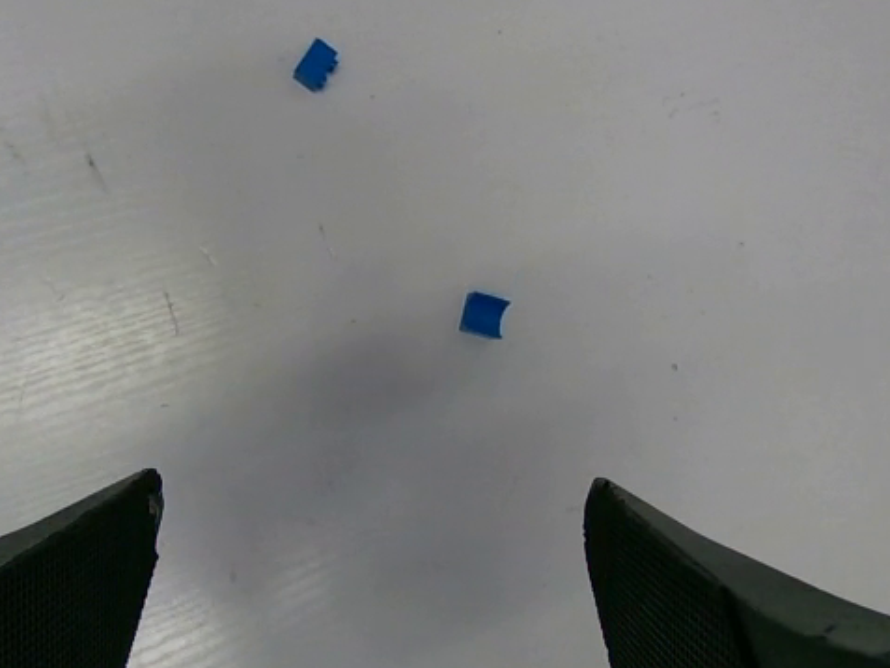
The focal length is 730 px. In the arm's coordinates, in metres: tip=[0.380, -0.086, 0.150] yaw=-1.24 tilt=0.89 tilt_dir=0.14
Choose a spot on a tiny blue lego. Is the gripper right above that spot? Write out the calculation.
Tiny blue lego: pixel (319, 60)
Where the gripper would land: (306, 443)
Gap right in the picture ≈ 0.002 m
Gap up in the picture ≈ 0.145 m
Picture right, in the arm's axes = (cos(yaw), sin(yaw)) = (cos(-1.24), sin(-1.24)) = (0.325, -0.946)
Picture up, in the arm's axes = (-sin(yaw), cos(yaw)) = (0.946, 0.325)
Move = gap right × picture right + gap up × picture up = 0.002 × (0.325, -0.946) + 0.145 × (0.946, 0.325) = (0.138, 0.045) m
Goal = tip + move = (0.380, -0.086) + (0.138, 0.045) = (0.518, -0.041) m
Distance to move = √(0.138² + 0.045²) = 0.145 m
Lined up (within 0.02 m)? 0.145 ≥ 0.02, so no
